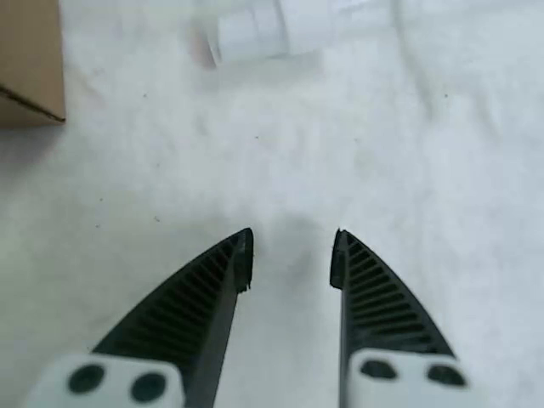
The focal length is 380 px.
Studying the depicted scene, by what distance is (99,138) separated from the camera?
167mm

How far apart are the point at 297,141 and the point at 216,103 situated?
40 millimetres

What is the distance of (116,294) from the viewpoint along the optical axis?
0.162m

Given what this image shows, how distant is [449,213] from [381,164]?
3.9 centimetres

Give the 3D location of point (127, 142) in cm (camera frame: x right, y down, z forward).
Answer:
(-6.7, -2.7, 16.7)

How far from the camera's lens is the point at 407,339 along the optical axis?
92mm

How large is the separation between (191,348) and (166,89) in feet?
0.405

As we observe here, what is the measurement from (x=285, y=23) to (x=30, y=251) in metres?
0.139

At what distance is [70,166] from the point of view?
16.5 cm

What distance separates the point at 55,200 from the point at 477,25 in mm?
206

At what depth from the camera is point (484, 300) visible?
0.178 meters

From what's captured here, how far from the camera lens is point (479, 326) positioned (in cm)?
17.7

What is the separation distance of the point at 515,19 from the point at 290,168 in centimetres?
12.8

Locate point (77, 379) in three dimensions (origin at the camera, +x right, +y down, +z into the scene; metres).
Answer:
(-0.037, 0.032, 0.070)

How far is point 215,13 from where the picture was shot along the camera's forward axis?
172mm

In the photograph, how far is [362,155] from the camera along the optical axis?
17.7cm

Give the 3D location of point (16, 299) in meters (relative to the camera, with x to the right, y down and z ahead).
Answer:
(-0.106, 0.038, 0.154)

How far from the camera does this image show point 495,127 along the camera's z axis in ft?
0.600
